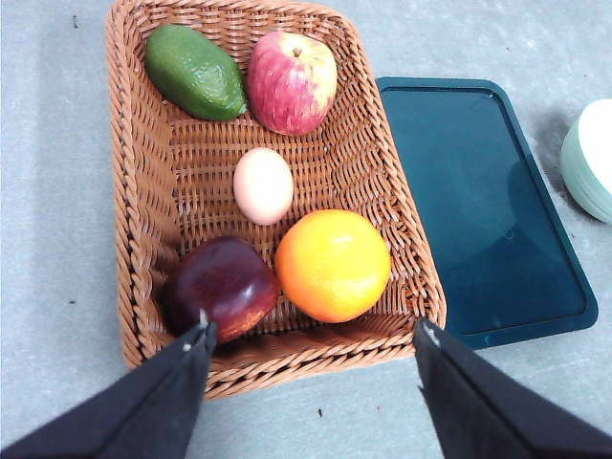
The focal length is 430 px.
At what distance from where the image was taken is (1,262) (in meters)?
0.287

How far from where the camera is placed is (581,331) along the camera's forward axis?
385 mm

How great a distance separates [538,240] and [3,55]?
48.9cm

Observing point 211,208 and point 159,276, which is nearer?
point 159,276

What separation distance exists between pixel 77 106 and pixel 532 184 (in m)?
0.419

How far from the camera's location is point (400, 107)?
1.421 ft

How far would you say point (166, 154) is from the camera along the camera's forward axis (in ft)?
1.081

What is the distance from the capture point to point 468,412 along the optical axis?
0.298 feet

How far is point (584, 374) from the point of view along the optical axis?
368 mm

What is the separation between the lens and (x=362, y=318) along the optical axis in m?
0.318

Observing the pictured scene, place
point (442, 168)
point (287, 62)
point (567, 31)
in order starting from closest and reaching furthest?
point (287, 62) → point (442, 168) → point (567, 31)

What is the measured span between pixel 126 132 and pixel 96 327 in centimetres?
12.9

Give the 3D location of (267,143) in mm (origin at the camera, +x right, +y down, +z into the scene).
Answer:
(-43, -72, 368)

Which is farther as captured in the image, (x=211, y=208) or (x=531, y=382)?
(x=531, y=382)

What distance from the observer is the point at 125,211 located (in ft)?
0.849

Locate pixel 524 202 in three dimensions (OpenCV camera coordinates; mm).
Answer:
(201, -26, 426)

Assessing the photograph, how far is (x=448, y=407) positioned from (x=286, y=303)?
0.217 m

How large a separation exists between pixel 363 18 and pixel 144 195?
0.331 m

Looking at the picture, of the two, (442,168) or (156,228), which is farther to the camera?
(442,168)

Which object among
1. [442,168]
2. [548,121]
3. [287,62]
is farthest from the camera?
[548,121]

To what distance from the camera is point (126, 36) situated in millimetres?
314

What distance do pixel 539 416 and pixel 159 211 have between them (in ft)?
0.866

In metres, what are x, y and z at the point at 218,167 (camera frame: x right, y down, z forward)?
(-0.079, -0.048, 0.345)
